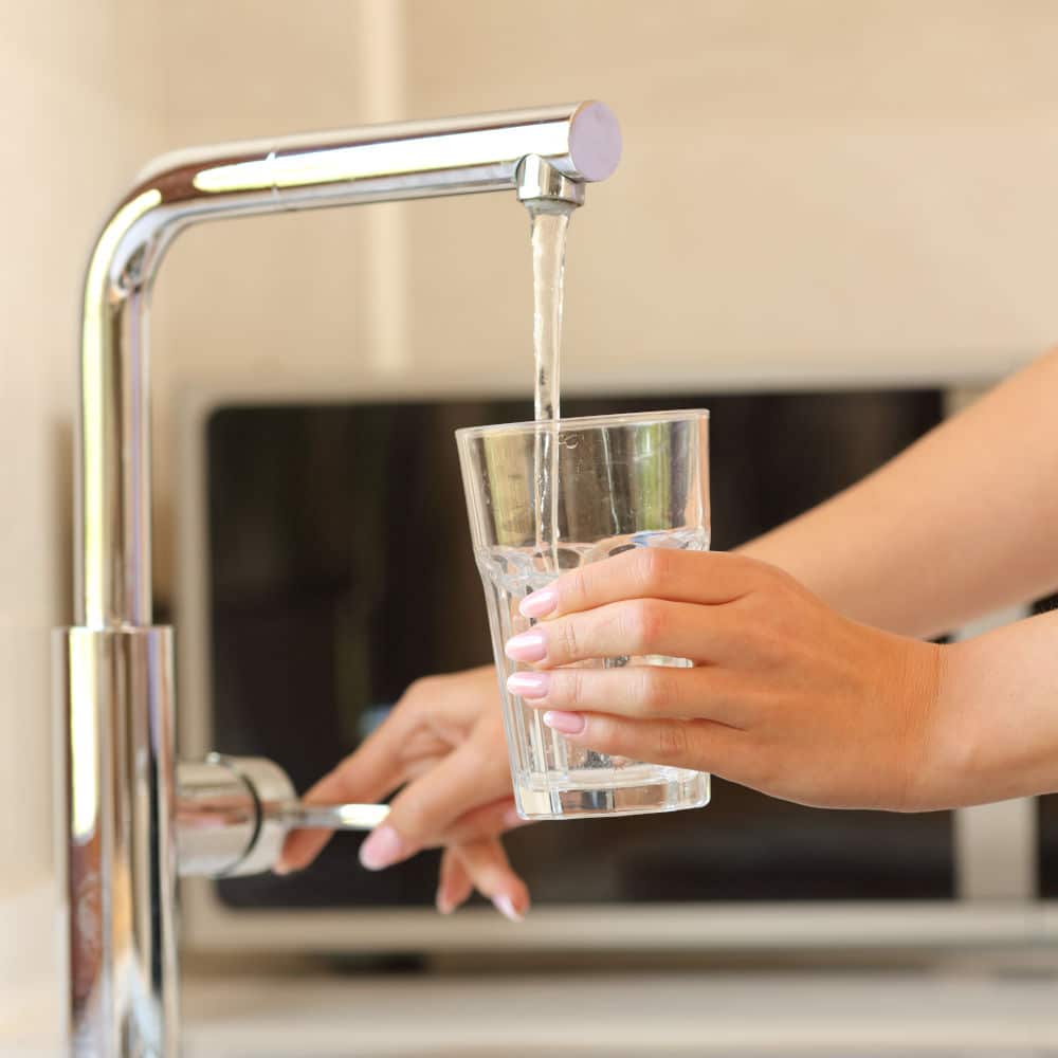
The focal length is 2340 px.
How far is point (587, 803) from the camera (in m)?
0.811
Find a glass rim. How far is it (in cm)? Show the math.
Location: (584, 422)
Opposite edges: (455, 433), (707, 412)
Span in pixels = √((707 - 455)² + (433 - 412)²) = 253 px
True span ≈ 8.4 cm
Distance = focal length × true span / span in pixels = 2340 × 8.4 / 253 = 77.7 cm
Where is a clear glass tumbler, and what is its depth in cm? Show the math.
Location: (573, 534)
Opposite edges: (580, 814), (583, 420)
Span in pixels = √((583 - 580)² + (814 - 420)²) = 394 px
True span ≈ 13.4 cm
Distance = focal length × true span / span in pixels = 2340 × 13.4 / 394 = 79.6 cm
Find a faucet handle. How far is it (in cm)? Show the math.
Location: (250, 815)
Opposite edges: (178, 819), (387, 810)
Span in pixels = √((387 - 178)² + (819 - 810)²) = 209 px
True span ≈ 8.9 cm
Distance = focal length × true span / span in pixels = 2340 × 8.9 / 209 = 99.6 cm
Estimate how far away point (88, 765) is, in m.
0.922
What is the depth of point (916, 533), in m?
1.020
